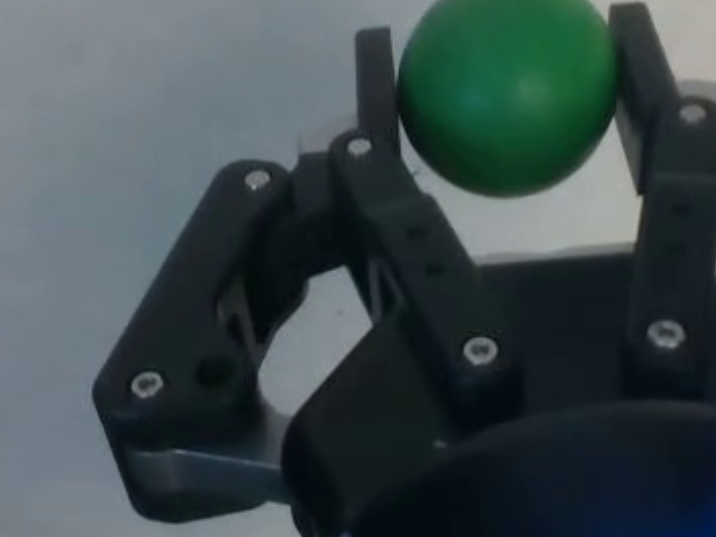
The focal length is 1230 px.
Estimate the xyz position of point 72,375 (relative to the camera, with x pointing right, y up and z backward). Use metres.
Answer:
(-0.111, -0.041, -0.482)

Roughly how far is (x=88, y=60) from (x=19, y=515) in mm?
237

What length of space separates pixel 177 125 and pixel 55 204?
0.057 metres

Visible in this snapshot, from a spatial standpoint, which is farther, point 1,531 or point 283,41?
point 1,531

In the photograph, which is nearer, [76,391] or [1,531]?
[76,391]

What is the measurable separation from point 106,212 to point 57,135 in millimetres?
34

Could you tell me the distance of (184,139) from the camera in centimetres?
40.7

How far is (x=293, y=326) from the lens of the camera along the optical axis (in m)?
0.457

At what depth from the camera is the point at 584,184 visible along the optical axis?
40.6 centimetres

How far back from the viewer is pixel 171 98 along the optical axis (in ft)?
1.301

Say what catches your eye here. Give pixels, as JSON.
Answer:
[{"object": "green ball", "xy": [505, 78]}]

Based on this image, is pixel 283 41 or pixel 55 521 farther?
pixel 55 521

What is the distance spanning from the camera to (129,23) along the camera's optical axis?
380mm

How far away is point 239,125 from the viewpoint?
40.2 centimetres

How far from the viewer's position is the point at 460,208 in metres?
0.415

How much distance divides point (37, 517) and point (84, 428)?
6.4 cm

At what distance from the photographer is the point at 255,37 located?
380mm

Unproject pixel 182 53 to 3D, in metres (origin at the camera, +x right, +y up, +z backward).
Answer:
(-0.055, 0.067, -0.386)
